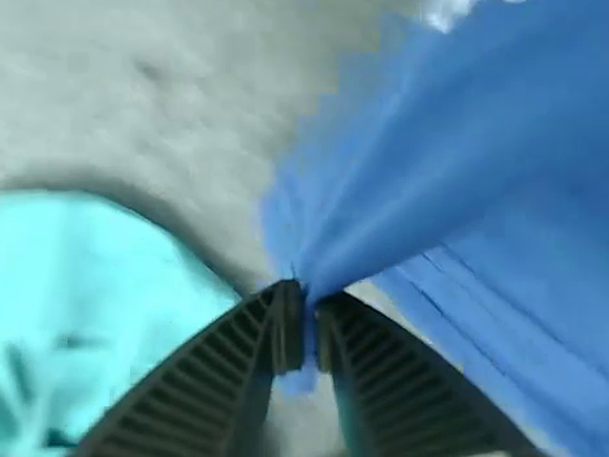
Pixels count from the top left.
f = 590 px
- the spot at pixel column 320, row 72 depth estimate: 20.2cm
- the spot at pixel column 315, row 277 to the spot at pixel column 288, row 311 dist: 1.7cm
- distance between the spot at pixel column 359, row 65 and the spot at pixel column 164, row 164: 8.4cm
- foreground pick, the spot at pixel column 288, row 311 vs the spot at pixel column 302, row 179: the spot at pixel column 288, row 311
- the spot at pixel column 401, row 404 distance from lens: 9.4cm
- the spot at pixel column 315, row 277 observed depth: 13.7cm
